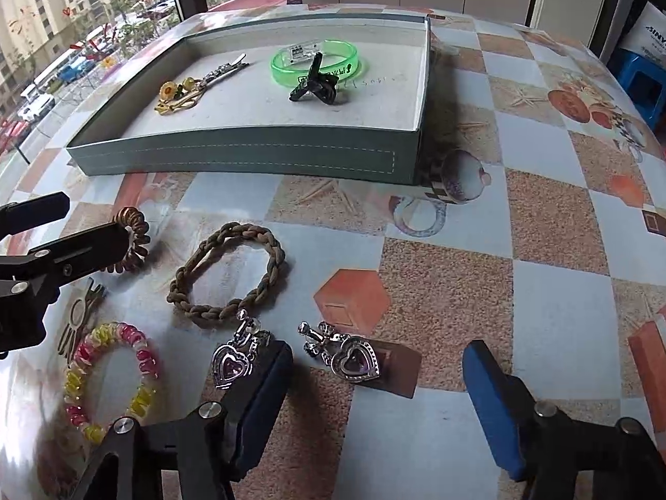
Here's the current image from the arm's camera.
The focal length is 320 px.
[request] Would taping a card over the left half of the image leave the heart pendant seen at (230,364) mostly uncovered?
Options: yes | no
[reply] no
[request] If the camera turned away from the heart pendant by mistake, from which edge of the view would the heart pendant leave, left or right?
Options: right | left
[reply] left
